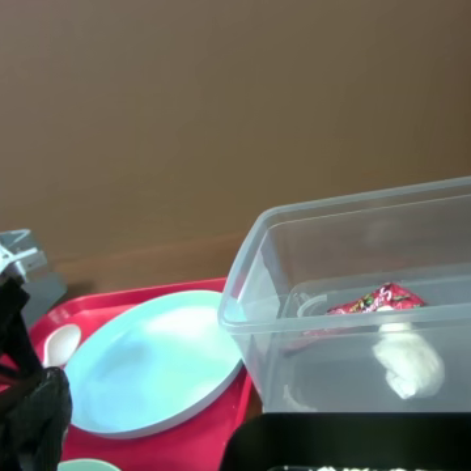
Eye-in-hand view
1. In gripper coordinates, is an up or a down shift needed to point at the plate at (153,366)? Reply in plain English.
In the end effector's frame, pointing straight at the plate at (153,366) requires the gripper to move down.
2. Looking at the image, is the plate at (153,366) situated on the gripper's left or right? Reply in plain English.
To line up with the plate at (153,366), the gripper must shift left.
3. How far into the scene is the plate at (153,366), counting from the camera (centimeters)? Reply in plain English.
Looking through the camera, the plate at (153,366) is about 39.7 centimetres away.
